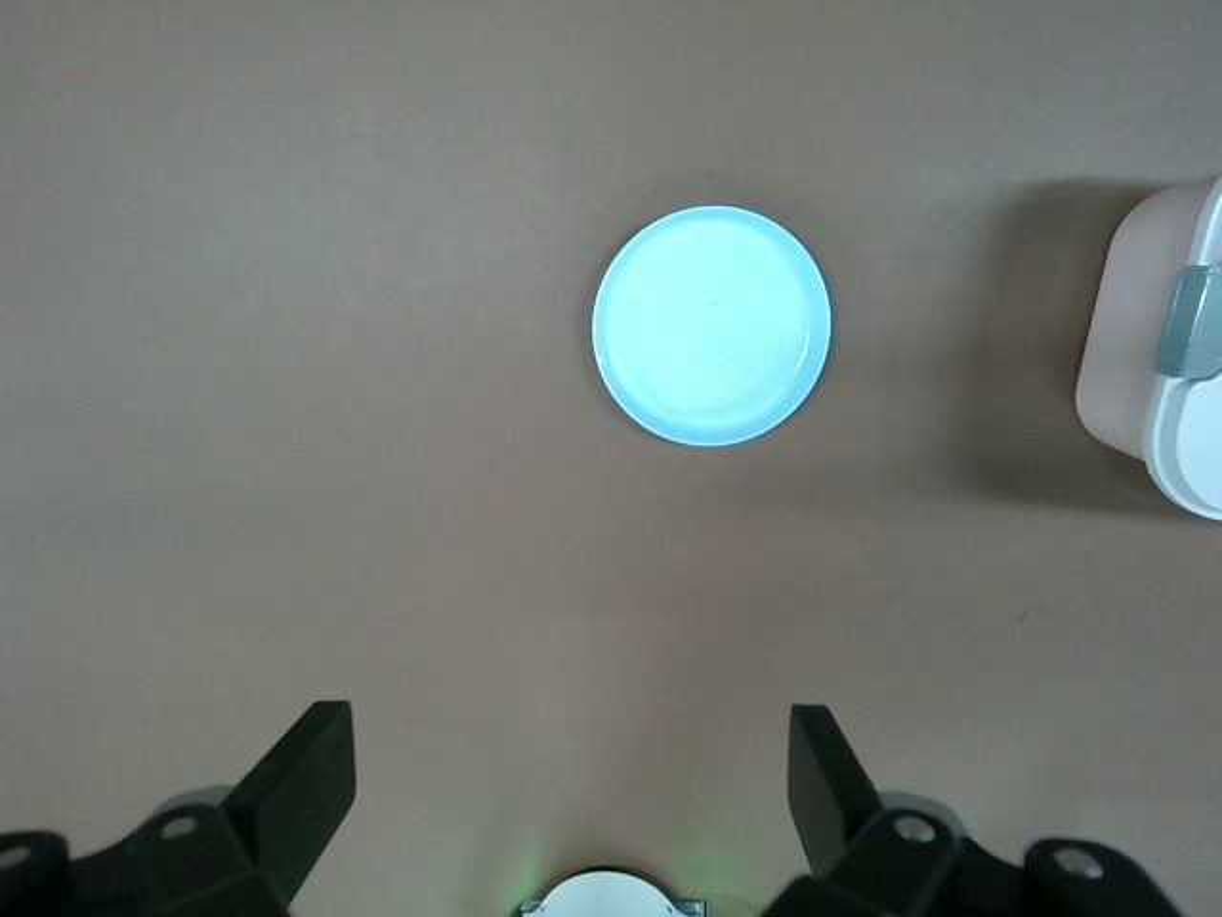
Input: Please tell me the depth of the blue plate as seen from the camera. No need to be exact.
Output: around 0.59 m
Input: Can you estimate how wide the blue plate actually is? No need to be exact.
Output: around 0.19 m
